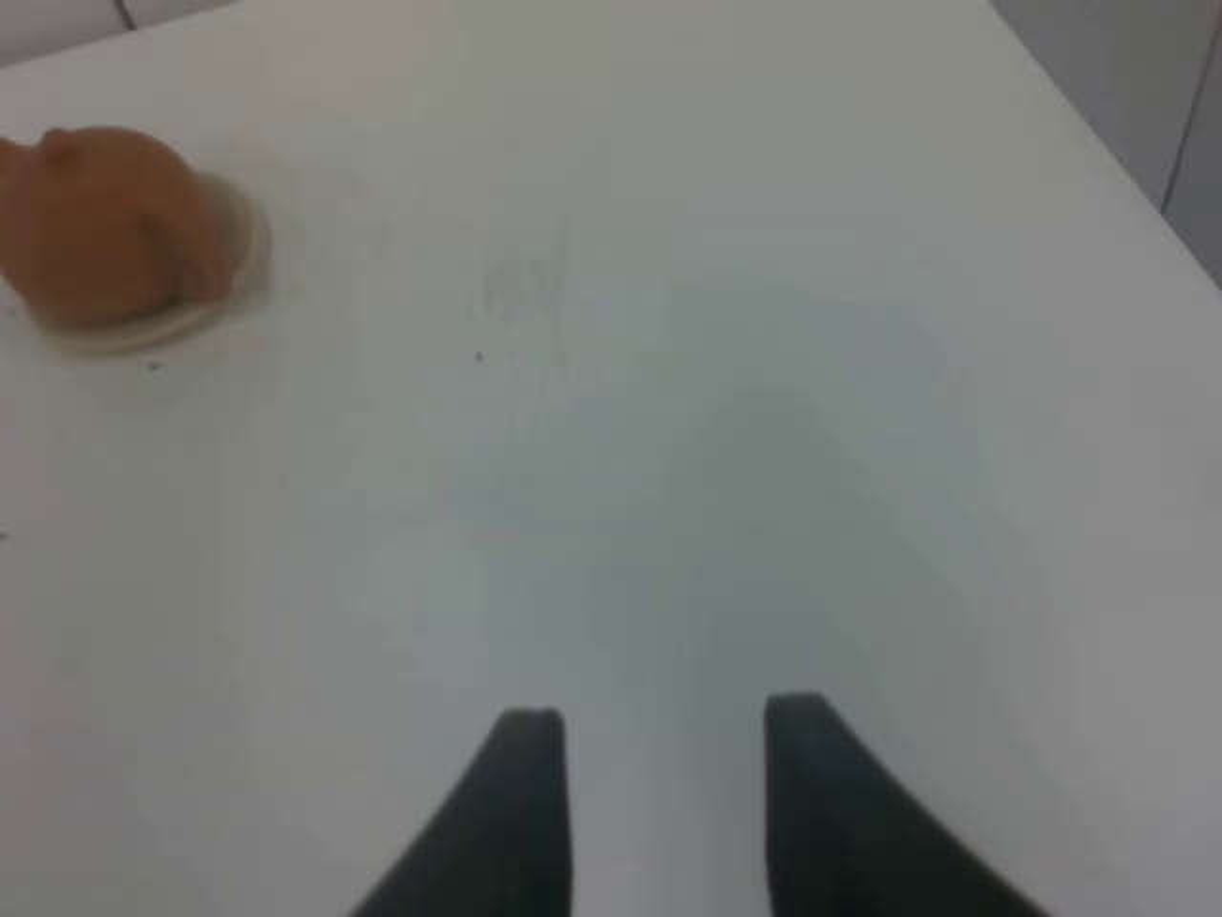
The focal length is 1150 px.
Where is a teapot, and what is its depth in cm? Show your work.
Pixel: (98, 222)
Edge pixels: (115, 127), (115, 325)
Apparent span = 325 − 127 = 198 px
Real span ≈ 8.4 cm
Depth = focal length × real span ÷ apparent span = 1150 × 8.4 ÷ 198 = 48.8 cm
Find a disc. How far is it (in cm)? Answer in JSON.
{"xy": [233, 214], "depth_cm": 54.9}
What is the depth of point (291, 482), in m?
0.456
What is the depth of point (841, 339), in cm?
45.6
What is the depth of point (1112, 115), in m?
1.150
